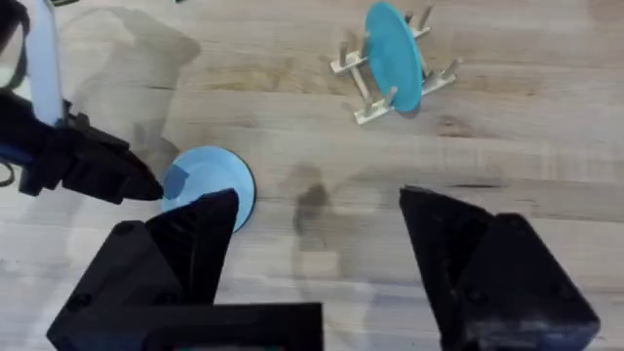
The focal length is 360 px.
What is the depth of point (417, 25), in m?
0.42
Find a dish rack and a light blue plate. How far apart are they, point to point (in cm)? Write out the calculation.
Dish rack: pixel (363, 82), depth ≈ 43.1 cm
Light blue plate: pixel (216, 182), depth ≈ 43.5 cm
Gap in the image plane ≈ 21.5 cm
Depth gap = 43.5 − 43.1 = 0.4 cm
Total distance = √(gap in the image plane² + depth gap²) = √(21.5² + 0.4²) = 21.5 cm
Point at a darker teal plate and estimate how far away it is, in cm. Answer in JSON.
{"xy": [392, 53], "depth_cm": 36.4}
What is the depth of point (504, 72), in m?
0.43
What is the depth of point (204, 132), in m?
0.45
